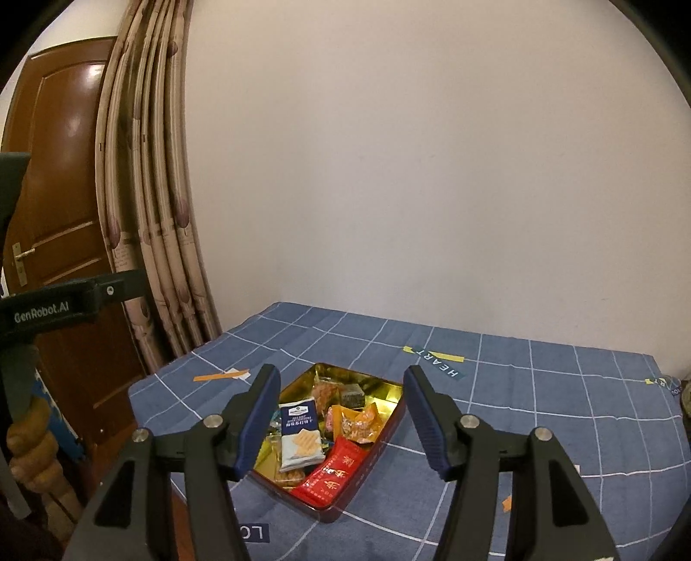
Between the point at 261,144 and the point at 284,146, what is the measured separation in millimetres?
105

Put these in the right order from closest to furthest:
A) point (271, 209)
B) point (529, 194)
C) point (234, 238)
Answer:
point (529, 194) < point (271, 209) < point (234, 238)

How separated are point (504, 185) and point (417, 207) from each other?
0.210 meters

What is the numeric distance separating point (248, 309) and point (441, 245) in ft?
2.598

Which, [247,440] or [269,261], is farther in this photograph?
[269,261]

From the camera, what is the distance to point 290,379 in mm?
511

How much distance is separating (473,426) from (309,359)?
0.525 m

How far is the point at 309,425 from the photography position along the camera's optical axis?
337 mm

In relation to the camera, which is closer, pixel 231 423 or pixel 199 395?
pixel 231 423

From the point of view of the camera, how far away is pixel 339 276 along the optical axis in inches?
29.49

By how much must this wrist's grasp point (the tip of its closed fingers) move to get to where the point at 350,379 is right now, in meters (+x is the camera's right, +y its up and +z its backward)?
(0.017, -0.104, -0.318)

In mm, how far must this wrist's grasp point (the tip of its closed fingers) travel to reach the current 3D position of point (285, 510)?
266

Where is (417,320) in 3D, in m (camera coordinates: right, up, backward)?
(0.201, -0.058, -0.667)

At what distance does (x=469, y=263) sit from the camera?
1.788 ft

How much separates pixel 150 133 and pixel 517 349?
1.521m

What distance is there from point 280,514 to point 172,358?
1.101 metres

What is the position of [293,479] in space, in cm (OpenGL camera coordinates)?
(-6.0, -23.2, -27.8)

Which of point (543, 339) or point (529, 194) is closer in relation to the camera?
point (529, 194)

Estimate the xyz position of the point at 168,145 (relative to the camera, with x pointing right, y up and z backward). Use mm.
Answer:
(-782, 693, -869)

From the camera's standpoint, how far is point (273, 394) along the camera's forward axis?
9.9cm

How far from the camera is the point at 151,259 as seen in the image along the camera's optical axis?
2.960 ft

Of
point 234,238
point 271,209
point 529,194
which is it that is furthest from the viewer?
point 234,238

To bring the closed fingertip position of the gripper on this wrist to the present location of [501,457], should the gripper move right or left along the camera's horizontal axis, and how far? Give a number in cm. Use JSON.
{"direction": "right", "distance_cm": 4.7}

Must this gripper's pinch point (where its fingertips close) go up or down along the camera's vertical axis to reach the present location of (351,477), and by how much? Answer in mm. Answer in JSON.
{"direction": "down", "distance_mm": 166}

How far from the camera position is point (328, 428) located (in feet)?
1.170

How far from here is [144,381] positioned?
502mm

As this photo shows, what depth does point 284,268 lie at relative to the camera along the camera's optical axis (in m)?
0.855
